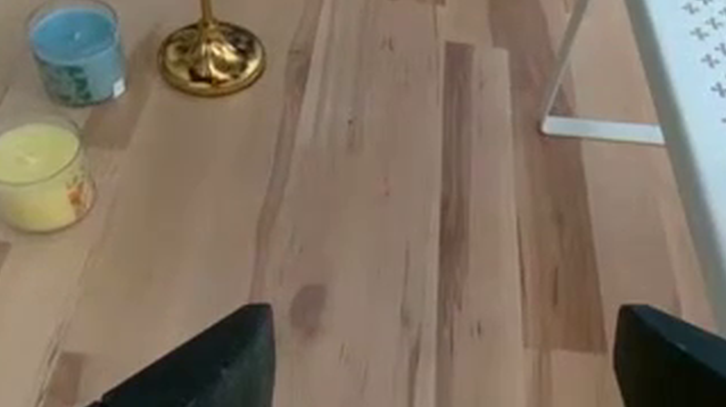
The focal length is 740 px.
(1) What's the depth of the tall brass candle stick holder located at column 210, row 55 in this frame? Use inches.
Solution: about 18.2 in
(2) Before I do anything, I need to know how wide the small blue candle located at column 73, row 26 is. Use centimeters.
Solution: about 4.5 cm
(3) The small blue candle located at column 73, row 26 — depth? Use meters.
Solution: about 0.432 m
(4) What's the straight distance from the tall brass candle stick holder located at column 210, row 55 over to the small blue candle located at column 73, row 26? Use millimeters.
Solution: about 80 mm
